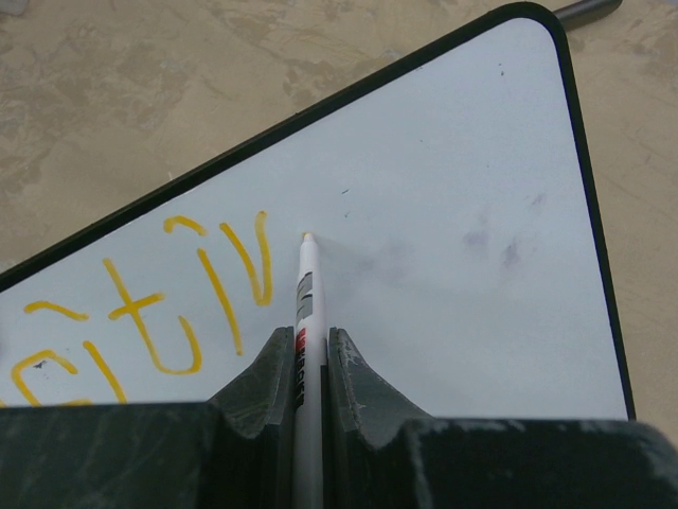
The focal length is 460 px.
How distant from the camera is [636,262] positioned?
0.374m

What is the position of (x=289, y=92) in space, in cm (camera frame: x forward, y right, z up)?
(41.5, -4.5, 14.6)

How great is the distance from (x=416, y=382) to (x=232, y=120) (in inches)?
11.34

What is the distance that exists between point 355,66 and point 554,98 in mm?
254

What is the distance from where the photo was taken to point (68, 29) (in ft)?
1.430

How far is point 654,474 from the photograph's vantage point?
3.3 centimetres

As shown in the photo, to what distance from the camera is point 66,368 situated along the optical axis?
0.191 meters

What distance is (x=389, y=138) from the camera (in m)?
0.192

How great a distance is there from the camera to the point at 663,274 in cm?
37.1

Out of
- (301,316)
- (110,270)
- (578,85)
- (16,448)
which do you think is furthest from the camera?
(578,85)

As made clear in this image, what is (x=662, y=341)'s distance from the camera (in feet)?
1.181

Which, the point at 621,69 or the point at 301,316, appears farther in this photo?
the point at 621,69

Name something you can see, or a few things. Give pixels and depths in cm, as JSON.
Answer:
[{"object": "white marker", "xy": [305, 302], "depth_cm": 14.7}]

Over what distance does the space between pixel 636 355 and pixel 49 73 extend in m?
0.566

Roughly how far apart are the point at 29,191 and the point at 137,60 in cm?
15.6

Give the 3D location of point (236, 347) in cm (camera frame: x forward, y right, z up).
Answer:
(20.9, -4.7, -4.3)

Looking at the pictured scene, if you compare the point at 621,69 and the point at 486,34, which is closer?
the point at 486,34

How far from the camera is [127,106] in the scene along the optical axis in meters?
0.416
